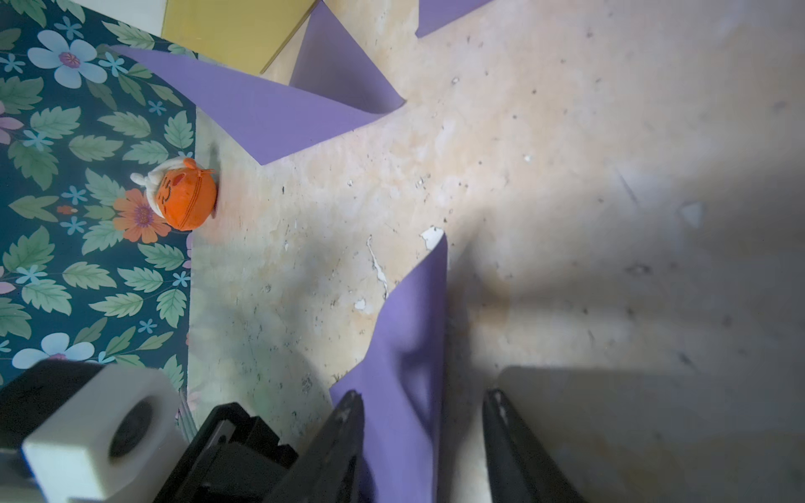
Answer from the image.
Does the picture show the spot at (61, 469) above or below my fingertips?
below
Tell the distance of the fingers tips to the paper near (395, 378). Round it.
1 inch
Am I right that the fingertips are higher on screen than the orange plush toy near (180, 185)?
no
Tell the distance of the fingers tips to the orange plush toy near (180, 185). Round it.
17 inches
